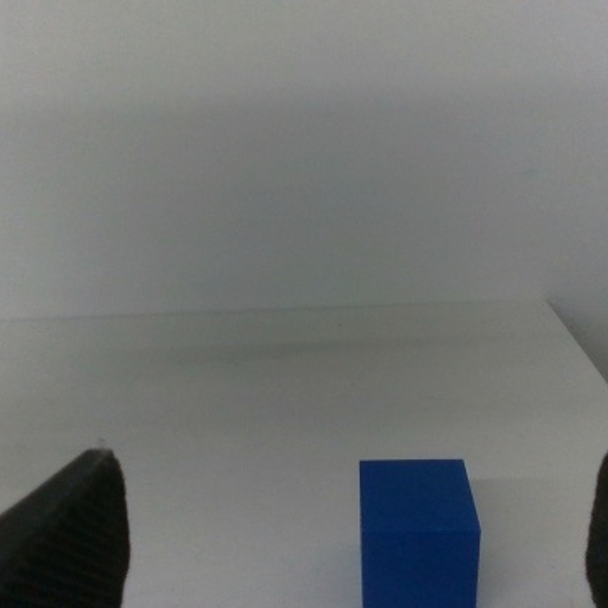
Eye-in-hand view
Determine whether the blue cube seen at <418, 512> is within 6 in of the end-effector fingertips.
No.
